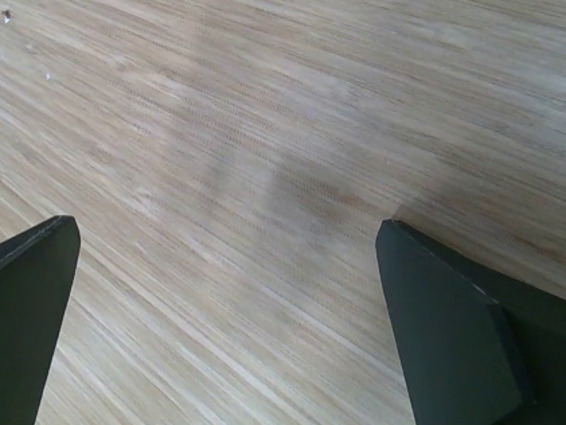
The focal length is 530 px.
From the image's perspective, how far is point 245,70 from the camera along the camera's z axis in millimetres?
174

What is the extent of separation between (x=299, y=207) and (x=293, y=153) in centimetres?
1.7

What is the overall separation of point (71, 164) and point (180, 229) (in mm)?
71

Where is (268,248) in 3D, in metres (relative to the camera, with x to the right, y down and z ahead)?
(-0.005, 0.012, 0.181)

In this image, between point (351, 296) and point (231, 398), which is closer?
point (351, 296)

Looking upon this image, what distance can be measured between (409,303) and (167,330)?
11.8cm

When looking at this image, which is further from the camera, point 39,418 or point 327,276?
point 39,418

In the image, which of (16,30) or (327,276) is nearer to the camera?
(327,276)

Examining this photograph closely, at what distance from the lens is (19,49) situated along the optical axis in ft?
0.80

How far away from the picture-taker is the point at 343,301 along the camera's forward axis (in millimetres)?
169

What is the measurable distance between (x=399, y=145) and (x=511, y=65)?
0.113 ft

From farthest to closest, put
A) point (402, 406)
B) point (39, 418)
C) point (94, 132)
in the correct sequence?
point (39, 418) > point (94, 132) > point (402, 406)

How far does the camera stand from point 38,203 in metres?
0.25

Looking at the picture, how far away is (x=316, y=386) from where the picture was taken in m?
0.18

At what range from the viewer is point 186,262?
0.20 metres

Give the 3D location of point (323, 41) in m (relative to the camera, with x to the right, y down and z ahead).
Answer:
(0.012, -0.052, 0.157)

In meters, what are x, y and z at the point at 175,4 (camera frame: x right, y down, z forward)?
(-0.039, -0.076, 0.185)

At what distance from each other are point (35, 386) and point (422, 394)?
0.09 meters

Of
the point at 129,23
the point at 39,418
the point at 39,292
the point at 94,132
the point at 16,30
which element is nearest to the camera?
the point at 39,292

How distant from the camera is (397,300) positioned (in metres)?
0.14

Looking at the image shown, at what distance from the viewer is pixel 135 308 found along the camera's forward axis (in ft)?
0.74

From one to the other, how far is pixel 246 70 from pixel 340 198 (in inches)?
2.10

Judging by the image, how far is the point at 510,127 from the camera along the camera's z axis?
5.31 inches
